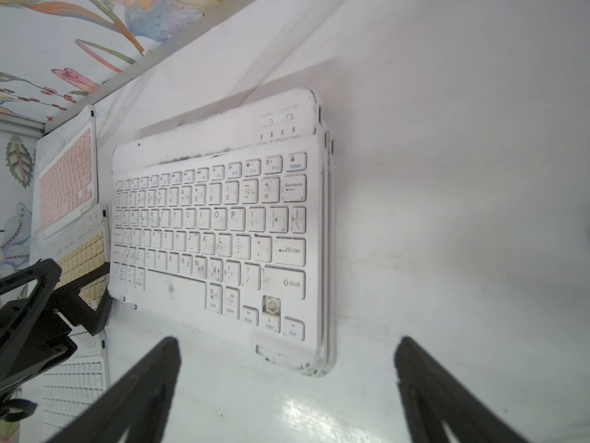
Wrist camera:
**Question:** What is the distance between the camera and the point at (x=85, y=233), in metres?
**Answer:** 0.34 metres, roughly.

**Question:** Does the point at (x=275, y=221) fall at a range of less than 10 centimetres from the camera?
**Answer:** No

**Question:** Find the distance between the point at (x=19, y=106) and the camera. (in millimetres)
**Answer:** Close to 466 millimetres.

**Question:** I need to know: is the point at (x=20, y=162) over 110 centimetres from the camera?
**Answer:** No

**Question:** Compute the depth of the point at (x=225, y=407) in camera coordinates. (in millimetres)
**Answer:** About 200 millimetres.

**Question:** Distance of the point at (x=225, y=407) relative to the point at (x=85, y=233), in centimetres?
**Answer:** Around 30 centimetres, point to point.

